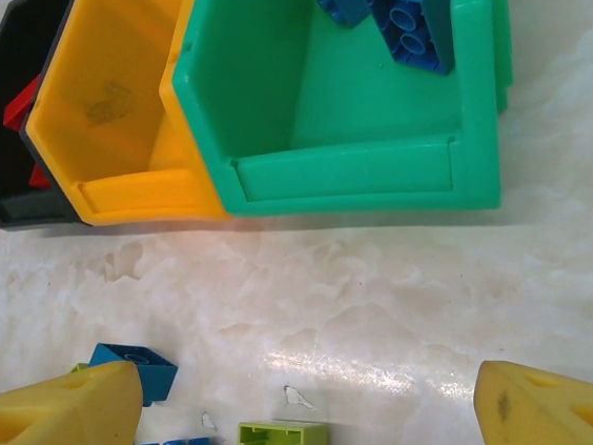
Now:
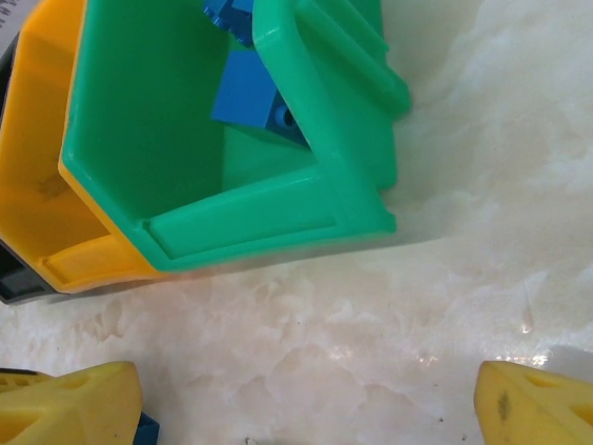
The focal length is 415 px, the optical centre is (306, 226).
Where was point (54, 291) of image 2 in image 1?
[76, 220]
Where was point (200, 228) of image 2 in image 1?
[296, 175]
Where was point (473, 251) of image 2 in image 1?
[552, 239]
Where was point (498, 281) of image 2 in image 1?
[573, 267]
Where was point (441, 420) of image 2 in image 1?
hidden
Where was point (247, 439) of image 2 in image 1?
[286, 386]
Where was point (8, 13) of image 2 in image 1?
out of view
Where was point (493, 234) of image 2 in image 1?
[573, 227]
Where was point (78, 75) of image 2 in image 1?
[199, 4]
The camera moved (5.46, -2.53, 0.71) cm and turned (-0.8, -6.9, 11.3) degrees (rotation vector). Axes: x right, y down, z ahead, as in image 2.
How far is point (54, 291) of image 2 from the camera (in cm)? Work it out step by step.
In image 1: (76, 220)
Lens distortion: small
Corrected for the turn = (76, 220) rotated by (0.8, 6.9, -11.3) degrees = (140, 253)
Parallax in x = 140 - 54 = 86 px
Pixels from centre = 140 - 306 = -166 px
Depth = (focal length · move right - pixels from centre · move ahead) / parallax = (415 · 5.46 - (-166) · 0.71) / 86 = (2265.9 - (-117.86)) / 86 = 2383.76 / 86 = 27.7 cm
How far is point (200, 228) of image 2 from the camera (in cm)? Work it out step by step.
In image 1: (296, 175)
Lens distortion: small
Corrected for the turn = (296, 175) rotated by (0.8, 6.9, -11.3) degrees = (335, 167)
Parallax in x = 335 - 200 = 135 px
Pixels from centre = 335 - 306 = 29 px
Depth = (focal length · move right - pixels from centre · move ahead) / parallax = (415 · 5.46 - 29 · 0.71) / 135 = (2265.9 - 20.59) / 135 = 2245.31 / 135 = 16.6 cm
